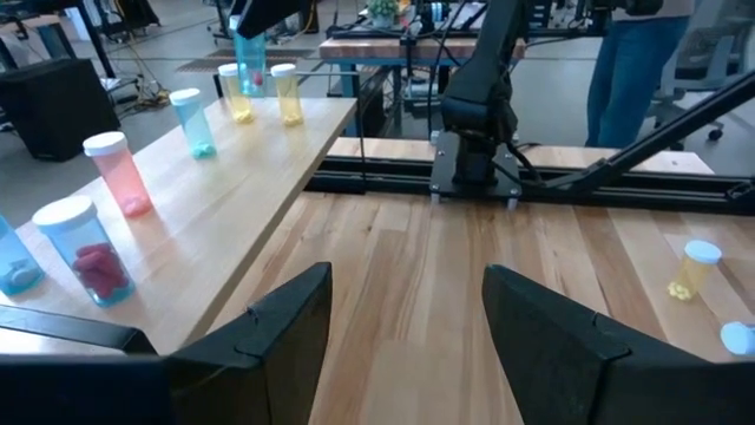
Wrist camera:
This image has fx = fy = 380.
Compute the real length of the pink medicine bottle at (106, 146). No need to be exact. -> approx. 0.06 m
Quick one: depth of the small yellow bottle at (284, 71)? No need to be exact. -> approx. 0.42 m
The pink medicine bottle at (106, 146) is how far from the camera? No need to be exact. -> approx. 0.26 m
